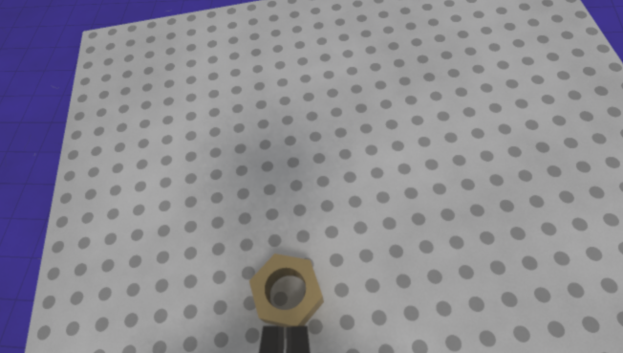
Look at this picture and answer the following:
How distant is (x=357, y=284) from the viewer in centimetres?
20.0

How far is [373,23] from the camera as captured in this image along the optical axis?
288 mm

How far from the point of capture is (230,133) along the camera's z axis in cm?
25.1

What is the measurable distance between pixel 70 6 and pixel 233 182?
0.784 ft

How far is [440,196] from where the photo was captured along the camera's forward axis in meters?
0.220

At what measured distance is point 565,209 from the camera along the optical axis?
0.696 ft

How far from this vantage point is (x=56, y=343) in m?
0.195

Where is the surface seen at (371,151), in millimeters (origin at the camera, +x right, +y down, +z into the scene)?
(36, -15, 237)

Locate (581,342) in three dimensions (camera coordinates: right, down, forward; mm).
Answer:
(125, 77, 181)

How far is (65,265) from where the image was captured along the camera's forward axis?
0.216 m

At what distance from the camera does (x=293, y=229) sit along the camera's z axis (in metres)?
0.217

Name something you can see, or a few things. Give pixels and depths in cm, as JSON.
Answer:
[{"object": "nut", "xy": [276, 273], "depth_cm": 19.3}]
